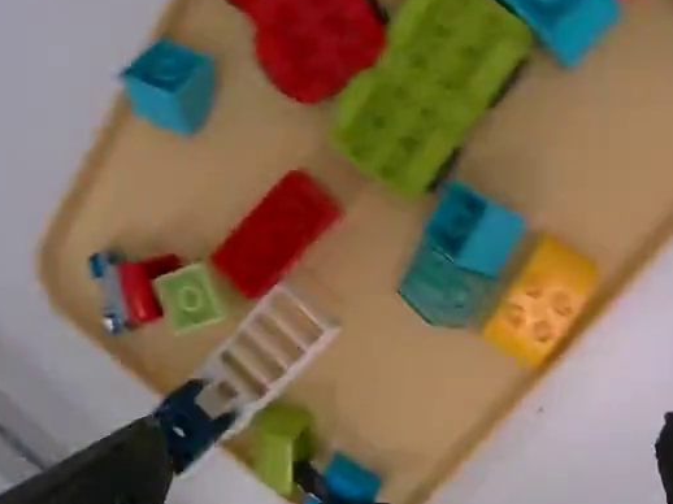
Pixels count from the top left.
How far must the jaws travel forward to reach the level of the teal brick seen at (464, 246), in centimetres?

13.9

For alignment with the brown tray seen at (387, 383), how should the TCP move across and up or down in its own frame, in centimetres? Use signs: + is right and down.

-1.4, 11.6

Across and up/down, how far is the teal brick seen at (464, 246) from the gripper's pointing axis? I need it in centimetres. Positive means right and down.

2.3, 2.4

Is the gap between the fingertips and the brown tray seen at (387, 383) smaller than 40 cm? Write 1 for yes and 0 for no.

1

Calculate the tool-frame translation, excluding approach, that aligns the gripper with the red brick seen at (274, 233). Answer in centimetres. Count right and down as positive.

-7.1, 3.0

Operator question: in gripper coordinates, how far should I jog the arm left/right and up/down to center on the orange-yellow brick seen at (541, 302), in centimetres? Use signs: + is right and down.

6.0, 5.2

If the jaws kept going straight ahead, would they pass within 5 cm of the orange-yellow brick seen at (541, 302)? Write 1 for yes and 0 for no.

0

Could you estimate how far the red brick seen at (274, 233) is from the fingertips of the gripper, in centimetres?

18.4

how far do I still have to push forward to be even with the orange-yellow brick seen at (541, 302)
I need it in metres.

0.137

